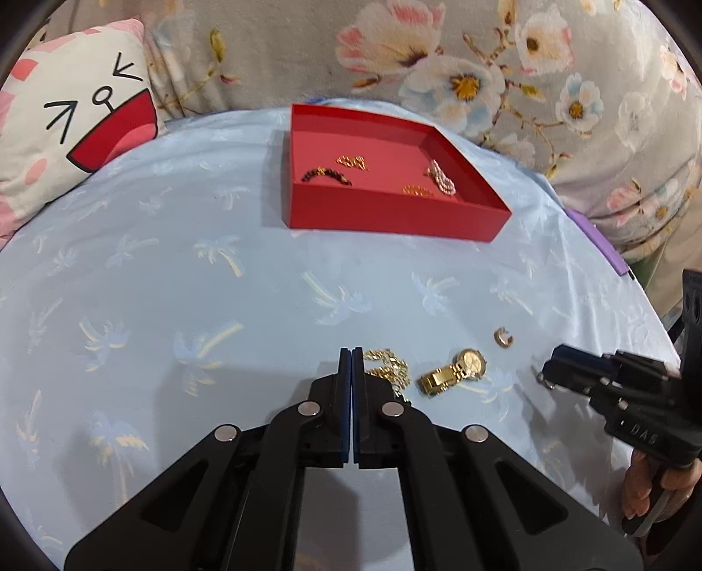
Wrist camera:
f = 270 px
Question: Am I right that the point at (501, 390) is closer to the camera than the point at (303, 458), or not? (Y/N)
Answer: N

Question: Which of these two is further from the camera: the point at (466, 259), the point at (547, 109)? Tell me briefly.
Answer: The point at (547, 109).

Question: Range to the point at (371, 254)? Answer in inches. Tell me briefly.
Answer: 9.1 inches from the camera.

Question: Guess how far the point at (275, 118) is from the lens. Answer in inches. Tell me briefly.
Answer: Roughly 15.5 inches from the viewpoint.

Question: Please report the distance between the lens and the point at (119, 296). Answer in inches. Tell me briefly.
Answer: Approximately 5.6 inches.

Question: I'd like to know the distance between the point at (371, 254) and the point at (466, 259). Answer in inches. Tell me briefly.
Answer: Around 4.1 inches.

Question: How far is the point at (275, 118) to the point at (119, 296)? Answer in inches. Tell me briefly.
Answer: Around 15.4 inches, point to point.

